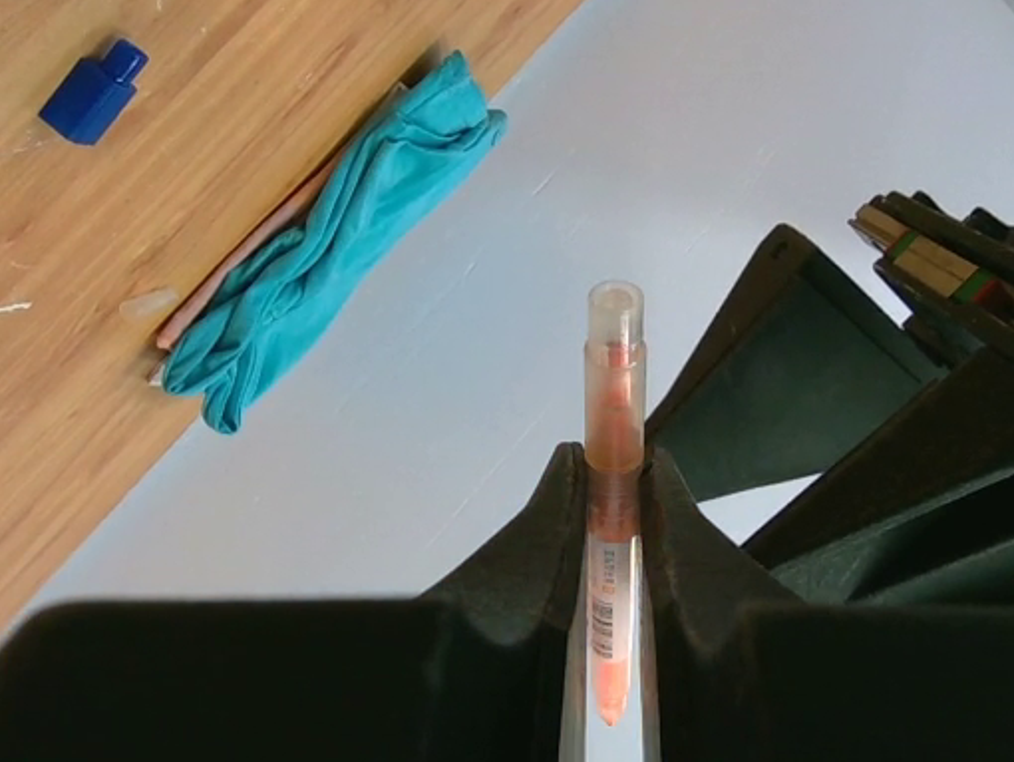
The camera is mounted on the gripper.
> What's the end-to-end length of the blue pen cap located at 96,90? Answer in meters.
That's around 0.034 meters.
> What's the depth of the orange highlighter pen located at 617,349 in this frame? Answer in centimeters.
Close to 11.3 centimeters.
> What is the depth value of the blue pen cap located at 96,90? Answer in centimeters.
Close to 22.6 centimeters.
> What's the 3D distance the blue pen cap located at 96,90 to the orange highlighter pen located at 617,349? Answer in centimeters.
About 20.6 centimeters.
